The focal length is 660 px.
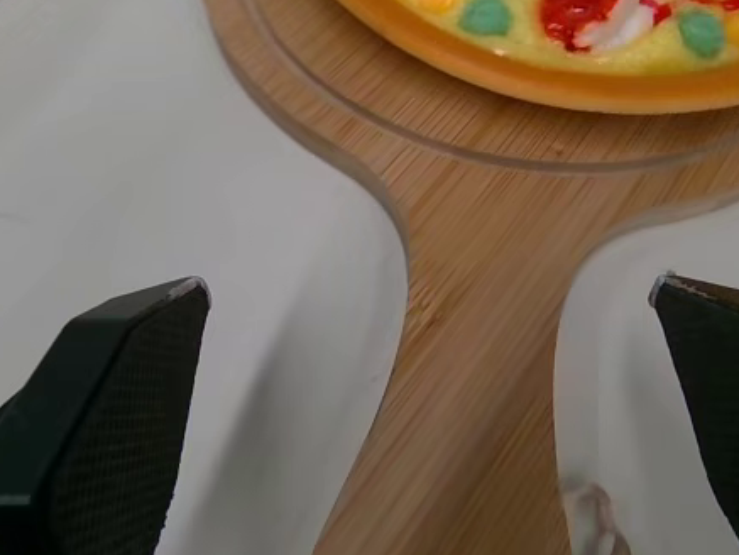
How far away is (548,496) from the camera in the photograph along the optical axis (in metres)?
0.12

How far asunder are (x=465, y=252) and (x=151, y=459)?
0.08 metres

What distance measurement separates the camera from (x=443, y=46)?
147mm

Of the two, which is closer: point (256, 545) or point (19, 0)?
point (256, 545)

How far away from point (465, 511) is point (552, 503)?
1.5 cm

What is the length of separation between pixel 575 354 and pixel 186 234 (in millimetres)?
90

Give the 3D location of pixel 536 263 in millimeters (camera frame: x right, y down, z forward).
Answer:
(35, -3, 139)

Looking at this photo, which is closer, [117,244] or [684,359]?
[684,359]

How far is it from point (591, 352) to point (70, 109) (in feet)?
0.46

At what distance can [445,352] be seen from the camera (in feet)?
0.43

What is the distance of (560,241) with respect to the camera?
142mm

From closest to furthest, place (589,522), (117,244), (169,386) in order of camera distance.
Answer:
(169,386), (589,522), (117,244)

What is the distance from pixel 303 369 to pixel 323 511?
28mm

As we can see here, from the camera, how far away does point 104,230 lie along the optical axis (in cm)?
15.4

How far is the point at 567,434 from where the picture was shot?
131 millimetres

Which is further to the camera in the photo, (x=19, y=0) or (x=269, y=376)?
(x=19, y=0)

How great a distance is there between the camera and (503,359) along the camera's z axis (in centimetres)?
13.1

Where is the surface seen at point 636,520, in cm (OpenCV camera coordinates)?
(4.9, 4.5, 12.4)

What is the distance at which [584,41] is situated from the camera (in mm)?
143

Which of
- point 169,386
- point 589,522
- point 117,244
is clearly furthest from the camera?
point 117,244

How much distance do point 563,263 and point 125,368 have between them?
95 millimetres

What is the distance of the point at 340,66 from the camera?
0.17 meters

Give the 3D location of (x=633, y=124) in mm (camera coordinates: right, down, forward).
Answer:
(62, -36, 153)
